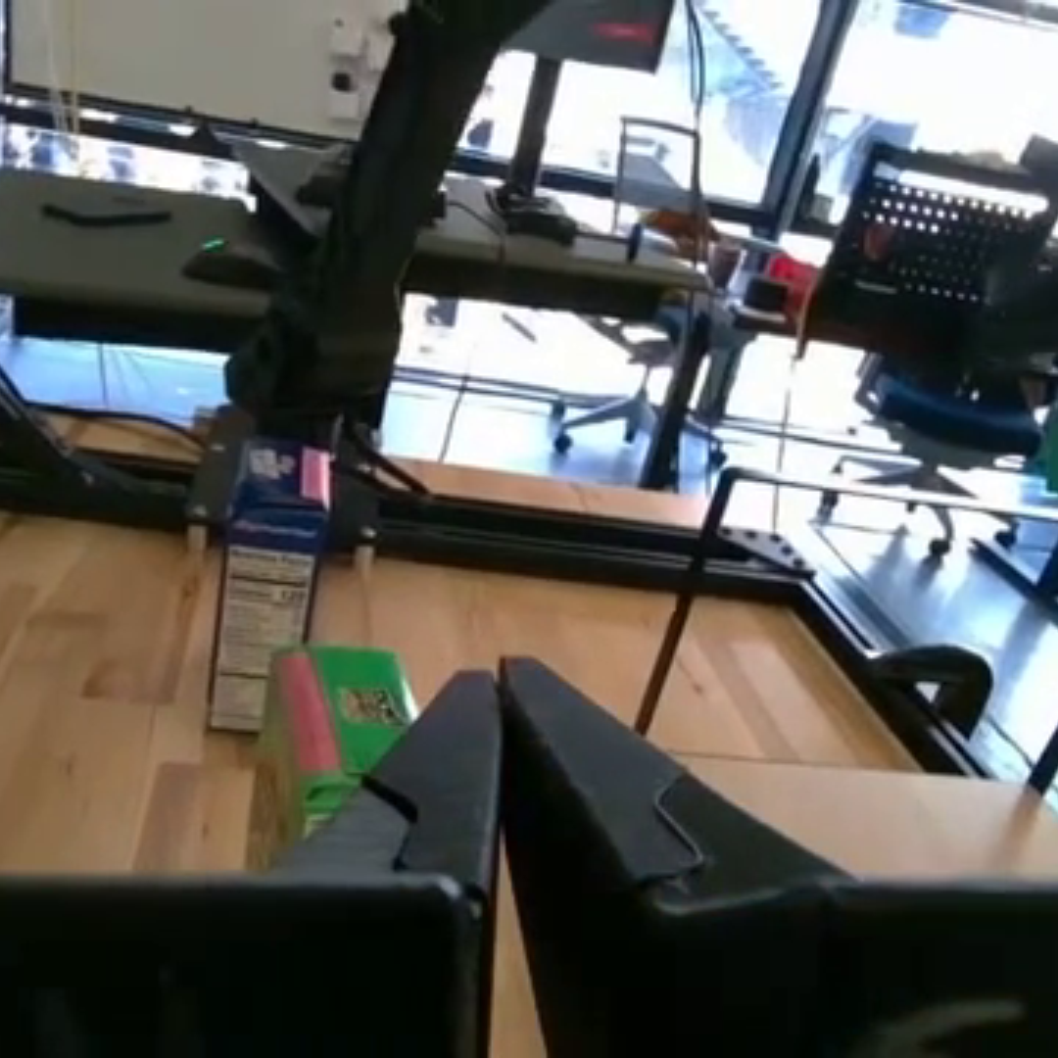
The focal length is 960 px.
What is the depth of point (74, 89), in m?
3.114
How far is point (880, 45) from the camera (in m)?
3.401
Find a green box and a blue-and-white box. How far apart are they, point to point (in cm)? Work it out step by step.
Green box: pixel (339, 700), depth ≈ 28.2 cm
Blue-and-white box: pixel (271, 533), depth ≈ 40.1 cm
Difference across the image ≈ 6.2 cm
Depth difference = 40.1 − 28.2 = 11.9 cm
Straight-line distance = √(difference across the image² + depth difference²) = √(6.2² + 11.9²) = 13.4 cm
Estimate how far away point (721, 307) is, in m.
2.383
